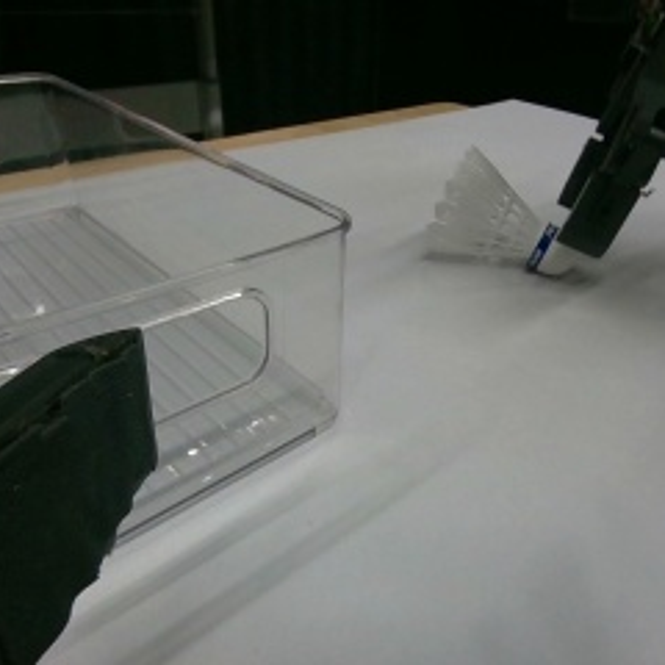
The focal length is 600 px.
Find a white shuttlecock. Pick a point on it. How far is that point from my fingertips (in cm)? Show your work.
Where the fingertips would meet: pixel (442, 373), depth ≈ 11.4 cm
White shuttlecock: pixel (486, 228), depth ≈ 33.1 cm
Forward = object depth - fingertip depth = 33.1 - 11.4 = 21.7 cm
Right of the fingertips ≈ 4.3 cm
Down from the fingertips ≈ -6.5 cm
Straight-line distance = √(forward² + right² + down²) = √(21.7² + 4.3² + (-6.5)²) = 23.1 cm
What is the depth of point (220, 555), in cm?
17.2
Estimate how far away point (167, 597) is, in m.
0.160
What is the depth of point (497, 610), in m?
0.163
